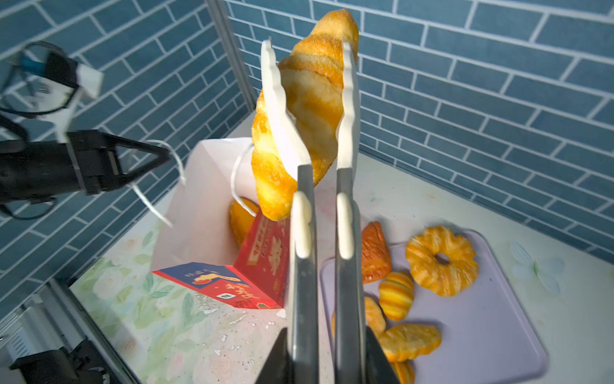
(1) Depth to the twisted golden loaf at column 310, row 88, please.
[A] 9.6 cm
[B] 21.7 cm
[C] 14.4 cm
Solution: C
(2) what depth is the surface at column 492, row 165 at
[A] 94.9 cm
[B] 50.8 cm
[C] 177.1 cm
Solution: B
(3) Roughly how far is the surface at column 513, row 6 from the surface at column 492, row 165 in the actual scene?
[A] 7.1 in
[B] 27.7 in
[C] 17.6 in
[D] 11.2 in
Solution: D
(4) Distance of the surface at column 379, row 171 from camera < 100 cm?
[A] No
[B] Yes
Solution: B
